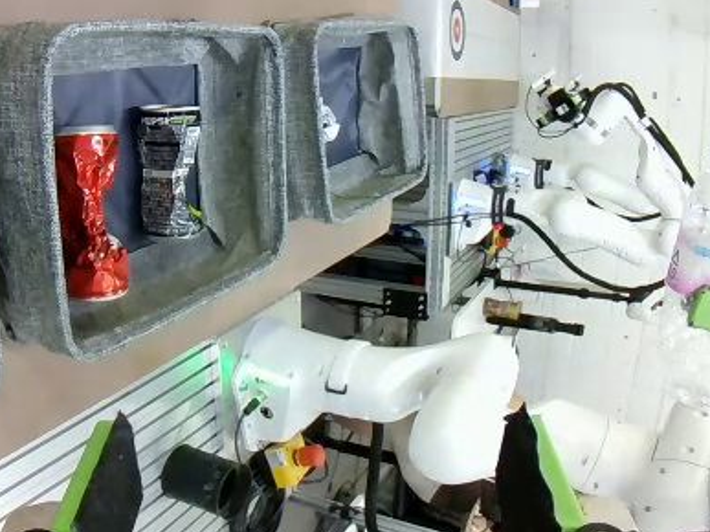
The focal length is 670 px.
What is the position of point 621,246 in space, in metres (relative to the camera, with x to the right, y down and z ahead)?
(0.788, -0.055, 1.861)

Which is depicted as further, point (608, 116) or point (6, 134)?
point (608, 116)

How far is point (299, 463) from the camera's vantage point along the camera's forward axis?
108.0 centimetres

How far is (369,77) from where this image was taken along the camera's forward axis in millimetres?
903

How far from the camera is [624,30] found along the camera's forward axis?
327.1 centimetres

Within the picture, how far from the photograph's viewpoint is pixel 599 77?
339.0cm

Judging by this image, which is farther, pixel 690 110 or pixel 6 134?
pixel 690 110

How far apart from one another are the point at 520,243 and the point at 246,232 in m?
2.244

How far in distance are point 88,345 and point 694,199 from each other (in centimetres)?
38.8

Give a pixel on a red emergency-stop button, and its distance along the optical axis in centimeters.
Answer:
[299, 454], 108.1 centimeters

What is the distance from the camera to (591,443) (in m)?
0.805

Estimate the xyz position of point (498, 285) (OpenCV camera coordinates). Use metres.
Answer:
(0.551, 0.074, 2.514)

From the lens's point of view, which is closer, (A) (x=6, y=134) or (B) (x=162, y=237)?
(A) (x=6, y=134)

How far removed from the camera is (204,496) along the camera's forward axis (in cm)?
85.6

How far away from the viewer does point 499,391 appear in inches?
34.93

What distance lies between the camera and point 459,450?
82.4cm

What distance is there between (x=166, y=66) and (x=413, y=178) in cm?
45.2

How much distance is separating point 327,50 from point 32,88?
0.516 metres
